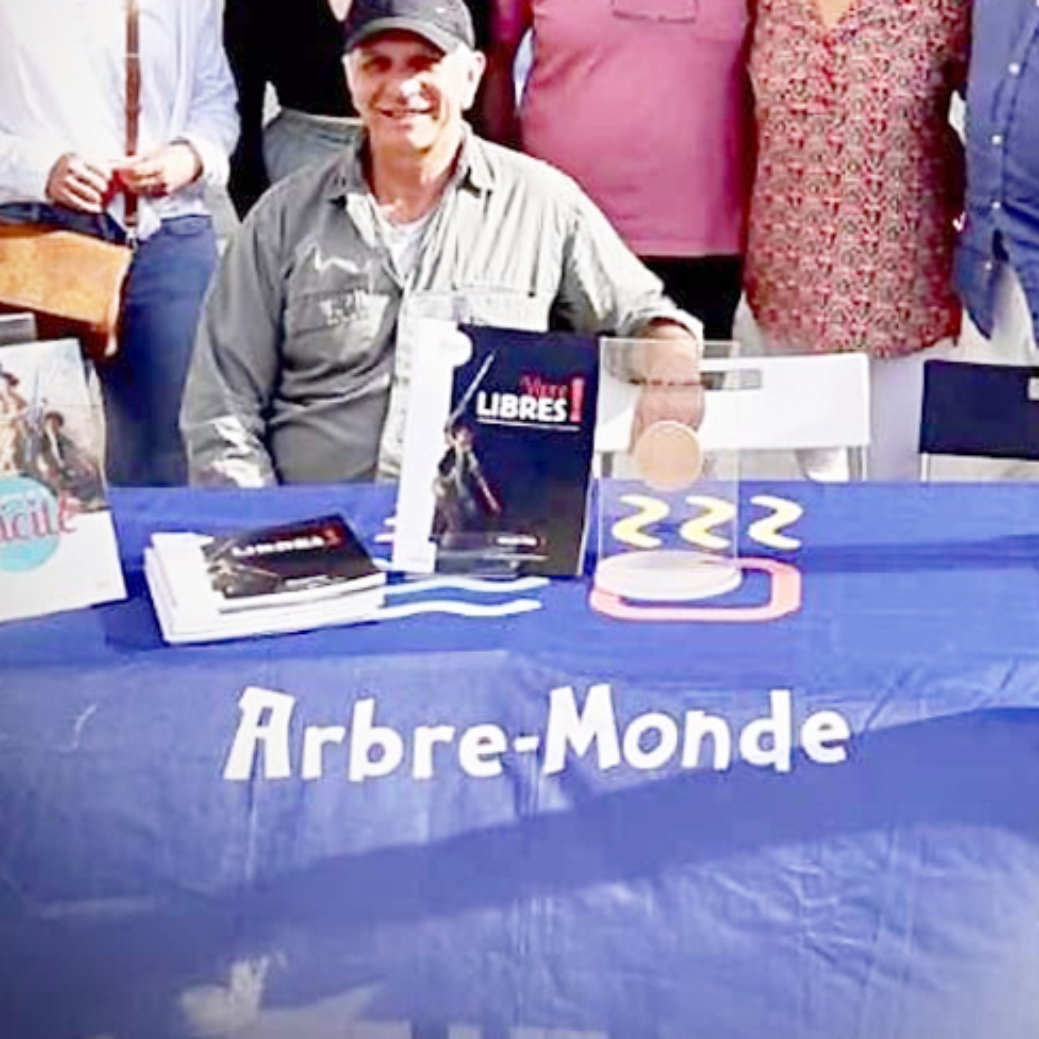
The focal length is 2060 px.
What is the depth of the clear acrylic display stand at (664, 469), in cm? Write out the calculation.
Opposite edges: (691, 338), (661, 603)
Actual size ~ 25.5 cm
Apparent size = sqrt((691 - 661)**2 + (603 - 338)**2) = 267 px
Depth = focal length * actual size / apparent size = 2060 * 25.5 / 267 = 196.7 cm
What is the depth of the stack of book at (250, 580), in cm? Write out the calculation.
Opposite edges: (149, 596), (386, 572)
Actual size ~ 21.6 cm
Apparent size = sqrt((386 - 149)**2 + (596 - 572)**2) = 238 px
Depth = focal length * actual size / apparent size = 2060 * 21.6 / 238 = 187.0 cm
